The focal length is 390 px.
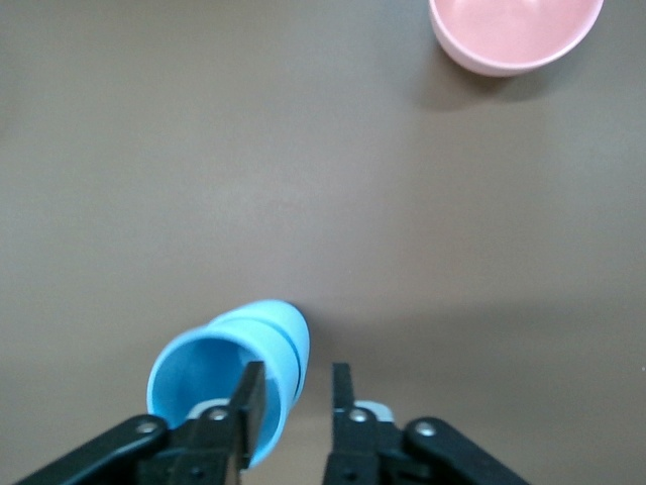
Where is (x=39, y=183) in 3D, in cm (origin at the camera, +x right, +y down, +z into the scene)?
(-28.1, -6.0, 38.0)

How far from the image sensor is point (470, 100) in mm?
360

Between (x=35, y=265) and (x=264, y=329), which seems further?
(x=35, y=265)

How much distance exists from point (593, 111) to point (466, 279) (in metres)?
0.193

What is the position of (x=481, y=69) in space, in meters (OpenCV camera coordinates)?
(0.127, -0.142, 0.315)

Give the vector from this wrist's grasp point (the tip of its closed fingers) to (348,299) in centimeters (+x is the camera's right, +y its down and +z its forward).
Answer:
(3.2, -0.8, 20.0)

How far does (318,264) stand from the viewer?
0.366 meters

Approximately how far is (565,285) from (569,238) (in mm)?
43

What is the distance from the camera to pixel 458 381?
0.358m

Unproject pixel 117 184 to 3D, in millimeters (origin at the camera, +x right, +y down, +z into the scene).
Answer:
(-202, -58, 376)

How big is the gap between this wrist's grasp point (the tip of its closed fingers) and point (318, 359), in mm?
207

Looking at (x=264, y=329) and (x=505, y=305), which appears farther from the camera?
(x=505, y=305)

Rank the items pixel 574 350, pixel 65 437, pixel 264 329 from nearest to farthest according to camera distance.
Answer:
1. pixel 264 329
2. pixel 574 350
3. pixel 65 437

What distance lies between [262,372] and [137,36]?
370mm

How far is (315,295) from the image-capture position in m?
0.366

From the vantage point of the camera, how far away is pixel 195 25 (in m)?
0.374

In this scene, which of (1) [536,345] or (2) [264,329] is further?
(1) [536,345]

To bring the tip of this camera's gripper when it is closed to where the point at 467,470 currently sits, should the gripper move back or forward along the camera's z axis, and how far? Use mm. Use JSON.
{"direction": "back", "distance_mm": 72}

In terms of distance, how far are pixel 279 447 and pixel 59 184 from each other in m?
0.331

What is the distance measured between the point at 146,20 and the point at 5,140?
0.601 feet

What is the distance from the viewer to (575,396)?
1.157 feet

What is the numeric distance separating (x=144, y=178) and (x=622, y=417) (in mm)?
495

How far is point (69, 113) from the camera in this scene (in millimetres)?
379

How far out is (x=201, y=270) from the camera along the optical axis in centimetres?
37.1

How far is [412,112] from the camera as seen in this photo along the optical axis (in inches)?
14.27

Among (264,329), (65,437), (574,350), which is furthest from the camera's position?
(65,437)

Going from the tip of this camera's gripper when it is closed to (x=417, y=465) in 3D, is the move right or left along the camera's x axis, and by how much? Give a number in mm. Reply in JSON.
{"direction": "right", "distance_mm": 35}
